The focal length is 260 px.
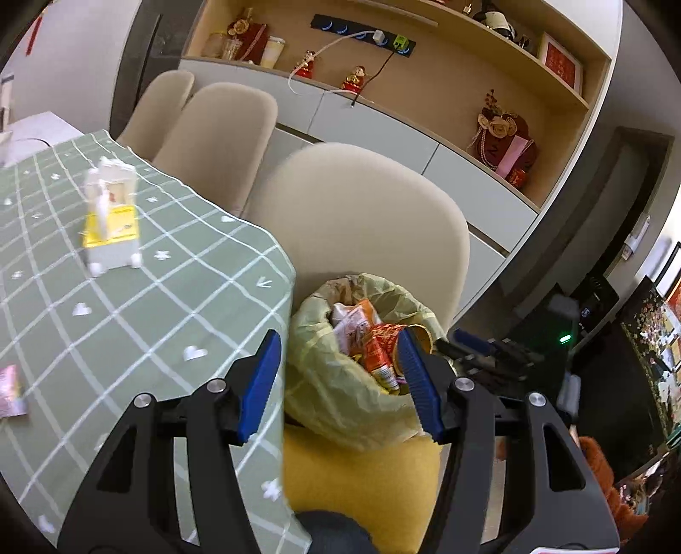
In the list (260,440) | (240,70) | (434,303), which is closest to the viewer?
(260,440)

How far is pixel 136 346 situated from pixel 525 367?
35.6 cm

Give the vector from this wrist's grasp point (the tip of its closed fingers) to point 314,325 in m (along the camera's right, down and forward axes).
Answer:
(-0.026, 0.026, 0.162)

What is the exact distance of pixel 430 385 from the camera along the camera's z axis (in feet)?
0.261

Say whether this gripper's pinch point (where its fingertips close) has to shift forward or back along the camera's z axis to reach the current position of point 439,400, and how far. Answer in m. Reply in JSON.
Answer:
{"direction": "back", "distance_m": 0.059}

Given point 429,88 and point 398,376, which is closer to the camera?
point 398,376

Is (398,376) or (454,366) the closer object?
(454,366)

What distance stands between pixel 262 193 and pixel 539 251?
2.595 meters

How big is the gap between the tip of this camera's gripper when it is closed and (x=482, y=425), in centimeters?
8.6

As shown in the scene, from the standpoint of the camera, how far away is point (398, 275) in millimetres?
427

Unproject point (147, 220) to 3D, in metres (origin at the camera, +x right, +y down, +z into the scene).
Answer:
(-0.209, -0.056, 0.228)

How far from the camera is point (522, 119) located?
2.395 ft

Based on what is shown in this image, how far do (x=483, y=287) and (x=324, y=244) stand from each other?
2.450 ft

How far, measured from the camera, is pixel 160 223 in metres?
0.235

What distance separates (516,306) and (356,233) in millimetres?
2621

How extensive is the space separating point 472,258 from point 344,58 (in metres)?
0.979

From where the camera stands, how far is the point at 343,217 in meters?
0.372

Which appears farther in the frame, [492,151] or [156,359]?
[492,151]

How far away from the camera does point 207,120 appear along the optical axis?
0.671 metres

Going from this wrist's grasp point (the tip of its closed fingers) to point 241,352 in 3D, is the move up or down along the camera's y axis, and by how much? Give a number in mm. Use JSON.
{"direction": "down", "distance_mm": 25}

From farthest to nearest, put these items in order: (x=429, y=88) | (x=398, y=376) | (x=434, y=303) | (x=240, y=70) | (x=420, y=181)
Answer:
(x=429, y=88) > (x=240, y=70) > (x=434, y=303) > (x=420, y=181) > (x=398, y=376)

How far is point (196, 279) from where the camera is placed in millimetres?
207

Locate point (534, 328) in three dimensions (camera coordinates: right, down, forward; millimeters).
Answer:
(1313, 379, 1344)

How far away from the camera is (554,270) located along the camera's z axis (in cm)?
189.1

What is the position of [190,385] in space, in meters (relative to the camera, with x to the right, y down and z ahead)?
(-0.097, 0.075, 0.141)

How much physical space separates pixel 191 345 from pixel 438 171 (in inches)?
31.80

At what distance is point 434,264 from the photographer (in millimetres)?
421
